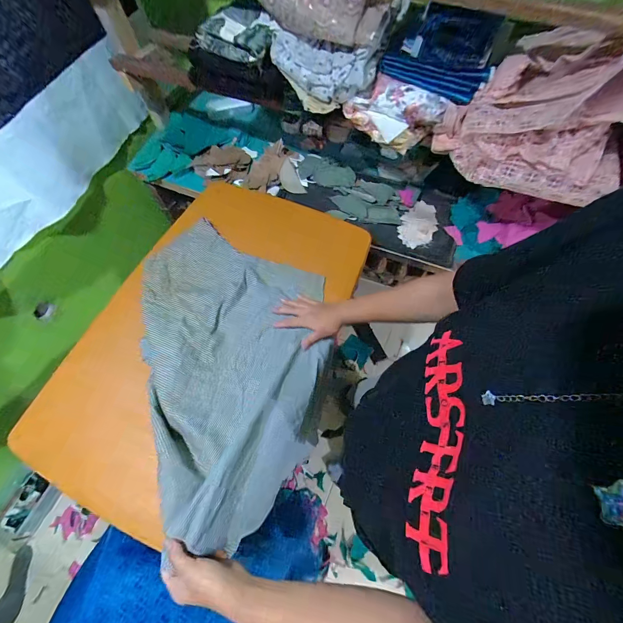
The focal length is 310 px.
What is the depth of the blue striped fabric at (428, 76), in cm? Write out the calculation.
Edge pixels: (379, 63), (488, 80)
True size: about 20.6 cm
Size in the image = sqrt((488 - 379)^2 + (80 - 63)^2) = 110 px
Distance from the camera = focal length * true size / size in the image = 310 * 20.6 / 110 = 58.1 cm
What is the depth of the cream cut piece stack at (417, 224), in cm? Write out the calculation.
Edge pixels: (417, 201), (417, 247)
True size: about 12.8 cm
Size in the image = 247 - 201 = 46 px
Distance from the camera = focal length * true size / size in the image = 310 * 12.8 / 46 = 86.3 cm
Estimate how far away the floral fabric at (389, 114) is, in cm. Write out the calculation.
Edge pixels: (353, 97), (432, 132)
True size: about 17.9 cm
Size in the image = sqrt((432 - 353)^2 + (132 - 97)^2) = 86 px
Distance from the camera = focal length * true size / size in the image = 310 * 17.9 / 86 = 64.5 cm
